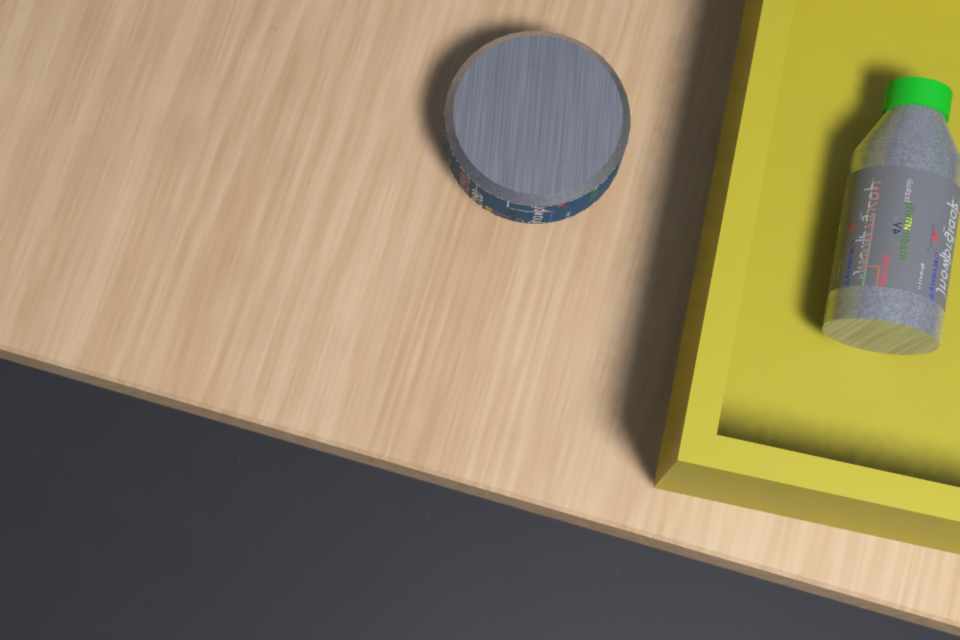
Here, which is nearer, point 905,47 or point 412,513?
point 905,47

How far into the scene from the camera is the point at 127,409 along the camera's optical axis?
1.470 metres

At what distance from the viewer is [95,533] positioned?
1442 mm

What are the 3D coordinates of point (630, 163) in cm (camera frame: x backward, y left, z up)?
(-78.2, -7.1, 7.4)

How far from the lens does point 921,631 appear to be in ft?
4.732

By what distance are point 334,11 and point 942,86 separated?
0.287m

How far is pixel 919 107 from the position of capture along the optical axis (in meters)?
0.748

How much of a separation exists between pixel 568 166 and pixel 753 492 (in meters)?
0.166

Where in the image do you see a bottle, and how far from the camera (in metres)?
[898,226], 0.721 metres

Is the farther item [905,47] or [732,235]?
[905,47]

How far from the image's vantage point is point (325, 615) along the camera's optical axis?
1431mm

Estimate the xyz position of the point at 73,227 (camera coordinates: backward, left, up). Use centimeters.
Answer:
(-76.6, 18.8, 4.3)

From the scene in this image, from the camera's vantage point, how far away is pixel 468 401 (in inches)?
29.57

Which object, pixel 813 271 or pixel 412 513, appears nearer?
pixel 813 271

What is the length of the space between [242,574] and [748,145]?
851 mm

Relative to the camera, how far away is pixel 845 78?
0.793 metres

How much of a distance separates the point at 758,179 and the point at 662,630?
805mm

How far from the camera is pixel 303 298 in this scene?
2.496 ft
